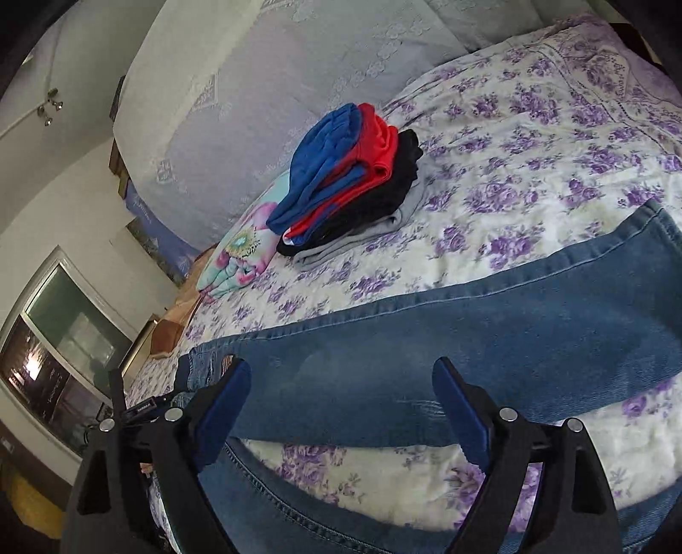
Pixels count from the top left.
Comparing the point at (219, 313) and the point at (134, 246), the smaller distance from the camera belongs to the point at (219, 313).
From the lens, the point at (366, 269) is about 13.0 inches away.
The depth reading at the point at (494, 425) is 2.6 inches.
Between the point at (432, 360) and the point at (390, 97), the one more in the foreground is the point at (432, 360).
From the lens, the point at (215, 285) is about 29.6 inches away.
